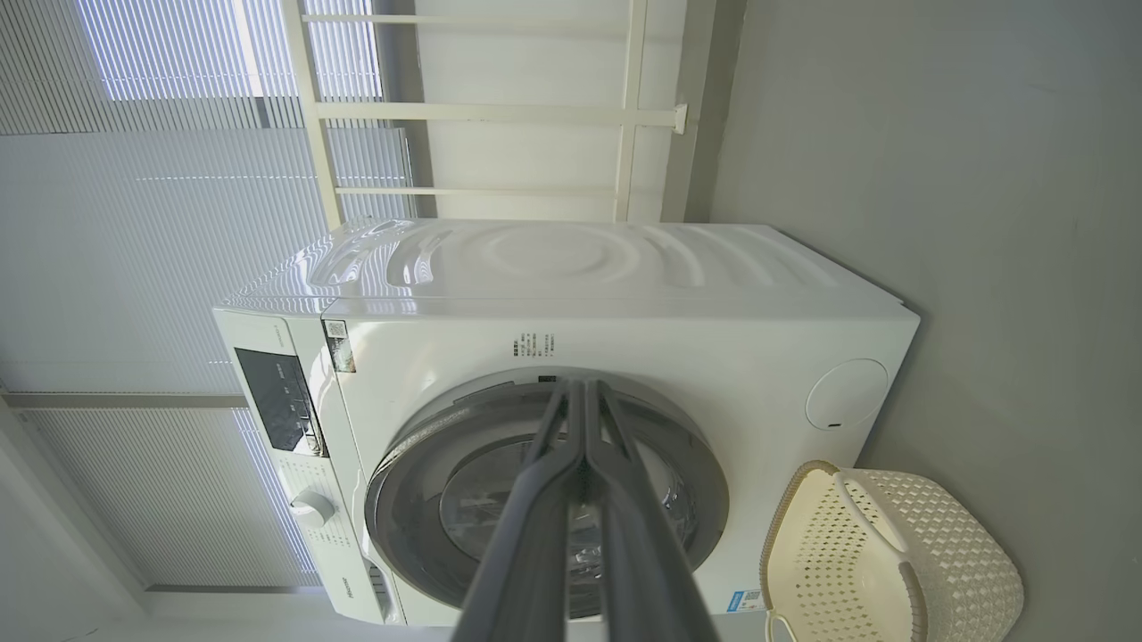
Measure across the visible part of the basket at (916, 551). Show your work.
Actual span ≈ 27.8 cm
Edges: (763, 551), (1003, 551)
Apparent span = 1003 − 763 = 240 px
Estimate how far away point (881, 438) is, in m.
0.571
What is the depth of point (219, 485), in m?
1.361
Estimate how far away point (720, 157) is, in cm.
108.1
